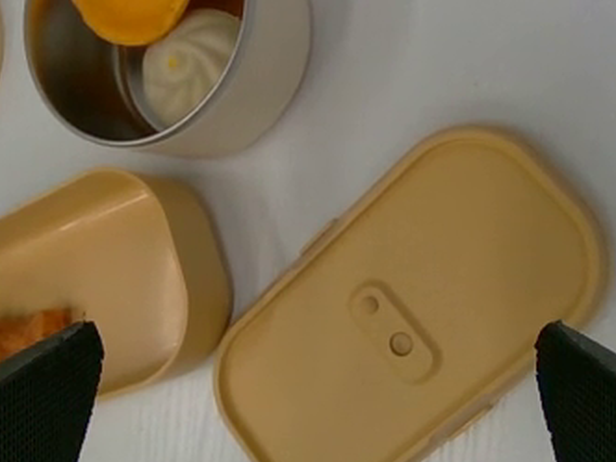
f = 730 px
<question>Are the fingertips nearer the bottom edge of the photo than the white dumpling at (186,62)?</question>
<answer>Yep.</answer>
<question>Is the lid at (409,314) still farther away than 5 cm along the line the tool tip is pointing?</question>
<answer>Yep</answer>
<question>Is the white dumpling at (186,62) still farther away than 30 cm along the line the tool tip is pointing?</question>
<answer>Nope</answer>
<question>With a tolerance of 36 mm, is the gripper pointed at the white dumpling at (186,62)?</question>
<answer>Nope</answer>
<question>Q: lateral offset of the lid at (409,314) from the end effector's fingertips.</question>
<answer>I'd say 36 mm right.</answer>
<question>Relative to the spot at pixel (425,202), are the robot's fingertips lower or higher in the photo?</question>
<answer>In the photo, the robot's fingertips appear lower than the spot at pixel (425,202).</answer>
